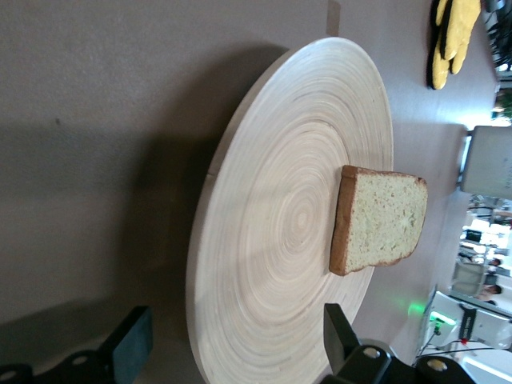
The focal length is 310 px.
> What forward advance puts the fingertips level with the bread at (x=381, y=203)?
18.8cm.
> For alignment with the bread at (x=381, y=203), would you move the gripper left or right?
Right.
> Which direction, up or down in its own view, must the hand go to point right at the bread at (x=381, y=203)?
Up.
